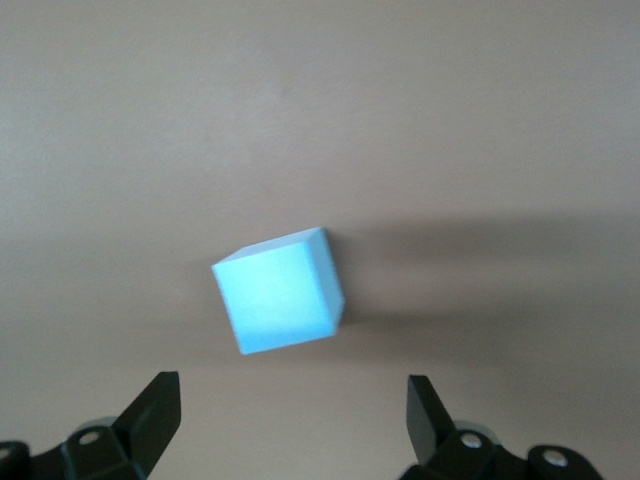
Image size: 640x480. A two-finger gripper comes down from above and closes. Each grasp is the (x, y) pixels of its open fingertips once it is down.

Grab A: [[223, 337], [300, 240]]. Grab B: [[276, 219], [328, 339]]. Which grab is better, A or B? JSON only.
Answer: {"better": "B", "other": "finger_hits_object"}

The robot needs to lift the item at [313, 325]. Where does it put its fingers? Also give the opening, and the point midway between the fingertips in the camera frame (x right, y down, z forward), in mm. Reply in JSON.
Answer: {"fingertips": [[227, 249], [339, 324]], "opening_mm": 90, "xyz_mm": [-26, 30, 258]}

